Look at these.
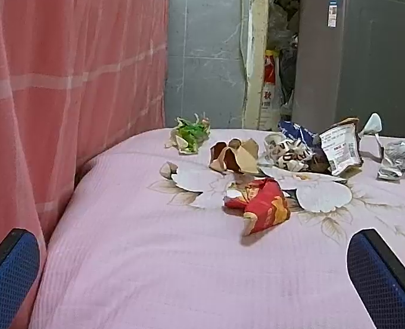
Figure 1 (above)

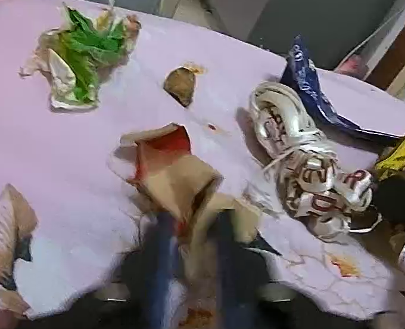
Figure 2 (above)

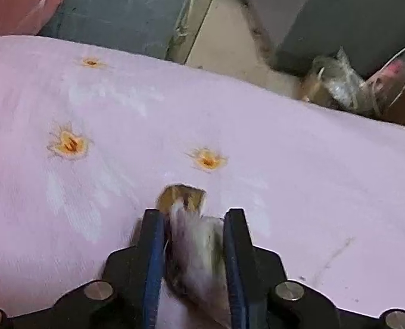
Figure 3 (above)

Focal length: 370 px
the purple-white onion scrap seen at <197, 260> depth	117 mm
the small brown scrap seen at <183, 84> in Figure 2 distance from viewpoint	191 mm
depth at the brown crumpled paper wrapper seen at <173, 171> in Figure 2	126 mm
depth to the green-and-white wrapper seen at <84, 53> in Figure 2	151 mm
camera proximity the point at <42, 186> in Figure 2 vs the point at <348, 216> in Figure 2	The point at <42, 186> in Figure 2
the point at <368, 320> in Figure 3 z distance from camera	77 mm
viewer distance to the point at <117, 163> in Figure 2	143 mm
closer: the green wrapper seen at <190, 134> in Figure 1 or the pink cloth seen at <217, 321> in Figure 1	The pink cloth
